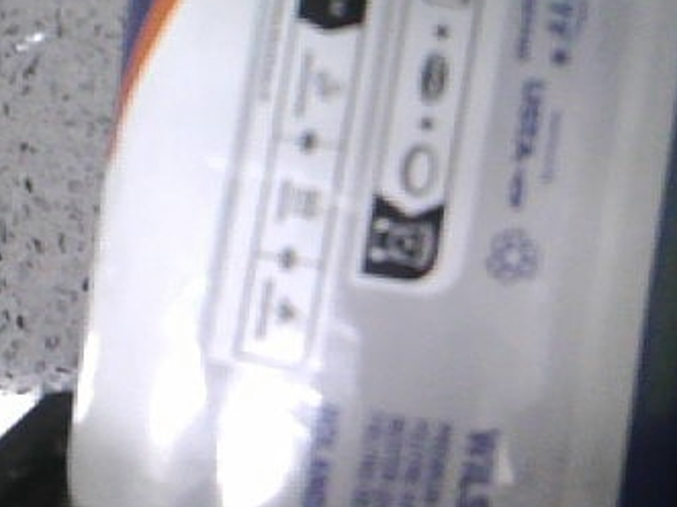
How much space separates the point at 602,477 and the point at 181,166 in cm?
4.7

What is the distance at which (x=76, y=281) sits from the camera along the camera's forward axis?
0.166m

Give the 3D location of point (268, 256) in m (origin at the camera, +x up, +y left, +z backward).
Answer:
(0.000, 0.006, -0.088)

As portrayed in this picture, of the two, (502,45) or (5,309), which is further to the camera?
(5,309)

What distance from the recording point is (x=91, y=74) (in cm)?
16.6

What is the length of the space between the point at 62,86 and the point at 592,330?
0.359 feet

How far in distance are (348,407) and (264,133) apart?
0.025 metres

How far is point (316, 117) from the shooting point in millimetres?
90

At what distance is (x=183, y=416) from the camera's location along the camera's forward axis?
91mm

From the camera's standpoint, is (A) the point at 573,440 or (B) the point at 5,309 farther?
(B) the point at 5,309

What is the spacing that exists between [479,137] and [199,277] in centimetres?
2.8

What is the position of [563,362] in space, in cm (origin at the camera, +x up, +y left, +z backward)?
(-0.9, -1.9, -8.7)

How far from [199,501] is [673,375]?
0.145 feet

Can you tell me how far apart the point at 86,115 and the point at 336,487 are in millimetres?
99

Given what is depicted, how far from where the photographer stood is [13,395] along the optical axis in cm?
16.8

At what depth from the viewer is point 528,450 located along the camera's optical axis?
0.087 meters

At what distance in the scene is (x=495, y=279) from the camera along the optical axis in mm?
86

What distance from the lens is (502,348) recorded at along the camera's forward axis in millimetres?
86

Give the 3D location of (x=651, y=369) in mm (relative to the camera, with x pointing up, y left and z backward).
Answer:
(-10, -28, -91)

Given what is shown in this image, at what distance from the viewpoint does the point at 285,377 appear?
88 millimetres
